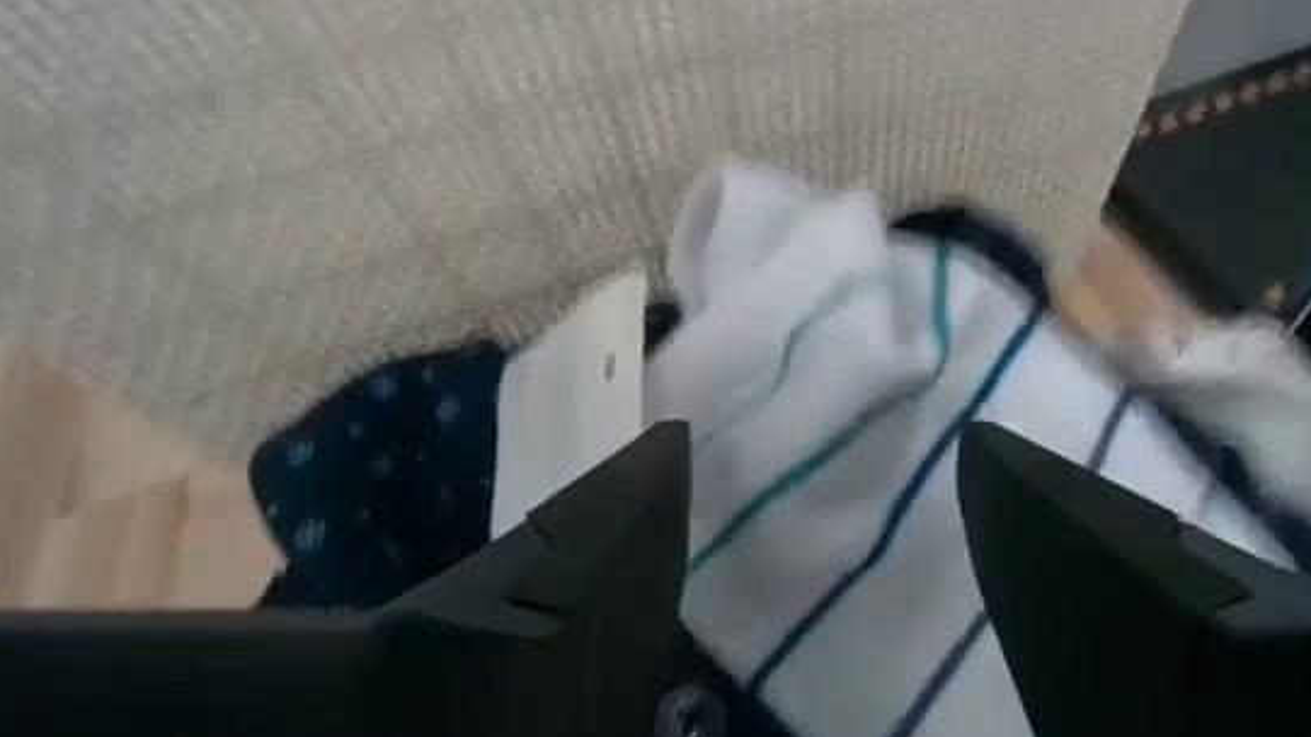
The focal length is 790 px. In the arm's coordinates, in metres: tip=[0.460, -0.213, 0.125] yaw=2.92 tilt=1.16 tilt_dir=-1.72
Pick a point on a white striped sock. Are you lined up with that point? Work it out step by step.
White striped sock: pixel (873, 461)
Where the gripper would land if lowered straight down: (836, 493)
Gap right in the image ≈ 0.006 m
Gap up in the image ≈ 0.005 m
Image right, in the arm's axes = (cos(yaw), sin(yaw)) = (cos(2.92), sin(2.92)) = (-0.976, 0.220)
Image up, in the arm's axes = (-sin(yaw), cos(yaw)) = (-0.220, -0.976)
Move = gap right × image right + gap up × image up = 0.006 × (-0.976, 0.220) + 0.005 × (-0.220, -0.976) = (-0.007, -0.004) m
Target = tip + move = (0.460, -0.213) + (-0.007, -0.004) = (0.453, -0.217) m
Length of the move = √((-0.007)² + (-0.004)²) = 0.008 m
Lined up (within 0.02 m)? 0.008 < 0.02, so yes
